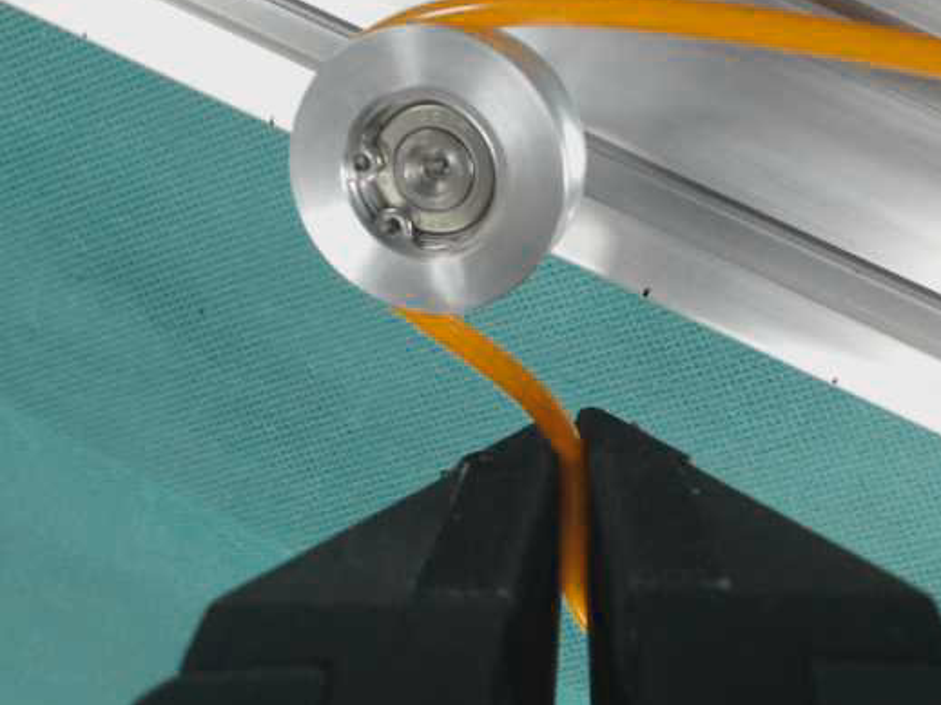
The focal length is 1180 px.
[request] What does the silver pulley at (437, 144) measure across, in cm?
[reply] around 3.3 cm
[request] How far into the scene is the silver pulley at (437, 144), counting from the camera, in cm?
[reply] around 13.0 cm
